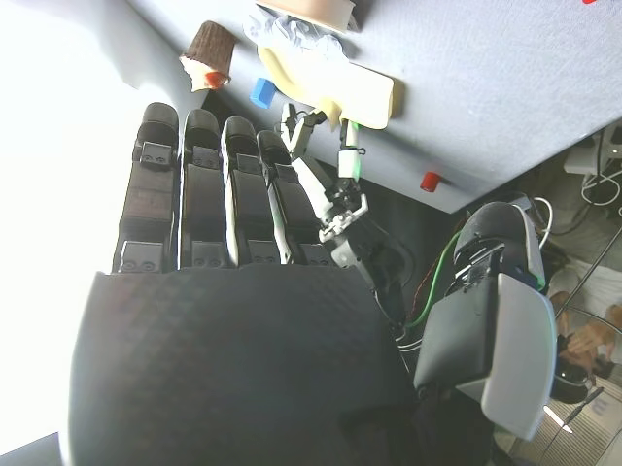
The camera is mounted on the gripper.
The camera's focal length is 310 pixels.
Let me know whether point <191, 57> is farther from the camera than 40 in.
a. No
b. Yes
a
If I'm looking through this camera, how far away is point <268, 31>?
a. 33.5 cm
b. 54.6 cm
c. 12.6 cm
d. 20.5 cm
a
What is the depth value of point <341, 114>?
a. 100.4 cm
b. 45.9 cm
b
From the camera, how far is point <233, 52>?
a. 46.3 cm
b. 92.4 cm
a
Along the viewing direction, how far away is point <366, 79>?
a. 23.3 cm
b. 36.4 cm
b
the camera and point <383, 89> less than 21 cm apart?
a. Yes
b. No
b
